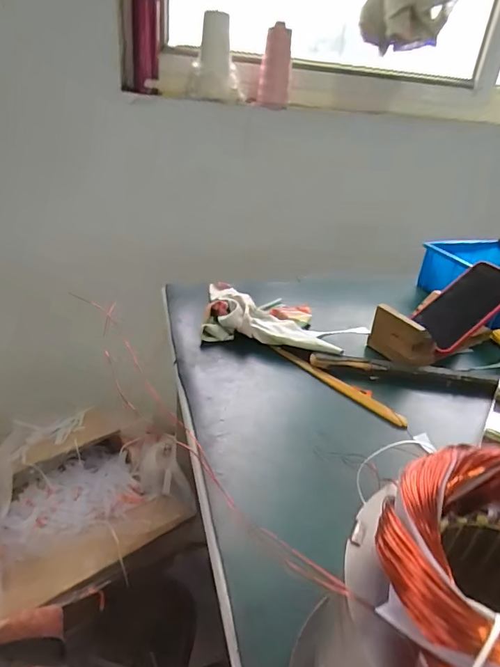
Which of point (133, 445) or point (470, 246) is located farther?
point (133, 445)

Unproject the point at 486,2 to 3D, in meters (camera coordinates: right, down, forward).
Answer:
(0.617, -0.865, 1.151)

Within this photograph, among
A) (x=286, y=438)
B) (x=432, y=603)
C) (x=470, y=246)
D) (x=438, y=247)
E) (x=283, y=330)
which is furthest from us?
(x=470, y=246)

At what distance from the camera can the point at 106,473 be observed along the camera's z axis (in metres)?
1.02

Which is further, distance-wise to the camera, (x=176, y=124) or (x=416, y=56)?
(x=176, y=124)

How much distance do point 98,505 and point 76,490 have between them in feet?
0.23

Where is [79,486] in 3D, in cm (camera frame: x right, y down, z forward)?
(-37.5, 33.5, 96.7)

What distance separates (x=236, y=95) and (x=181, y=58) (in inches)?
6.08

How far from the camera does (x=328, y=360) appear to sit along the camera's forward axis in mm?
580

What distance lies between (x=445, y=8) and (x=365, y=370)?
0.94 metres

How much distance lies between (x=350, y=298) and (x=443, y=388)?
303mm

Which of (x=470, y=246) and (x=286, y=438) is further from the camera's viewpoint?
(x=470, y=246)

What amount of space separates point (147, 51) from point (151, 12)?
0.07 m

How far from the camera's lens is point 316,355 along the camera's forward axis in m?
0.58

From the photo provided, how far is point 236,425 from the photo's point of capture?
1.568ft

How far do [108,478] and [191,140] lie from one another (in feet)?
3.17

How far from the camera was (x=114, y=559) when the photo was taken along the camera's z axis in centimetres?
72.8

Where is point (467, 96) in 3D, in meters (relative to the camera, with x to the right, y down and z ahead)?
(0.608, -0.663, 1.232)

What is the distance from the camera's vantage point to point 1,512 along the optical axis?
2.666ft

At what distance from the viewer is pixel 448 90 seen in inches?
47.63

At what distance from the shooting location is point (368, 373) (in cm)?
57.9

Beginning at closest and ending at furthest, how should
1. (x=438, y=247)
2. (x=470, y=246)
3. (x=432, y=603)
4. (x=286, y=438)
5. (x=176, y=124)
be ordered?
(x=432, y=603), (x=286, y=438), (x=438, y=247), (x=470, y=246), (x=176, y=124)

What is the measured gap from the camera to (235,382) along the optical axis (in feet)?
1.80
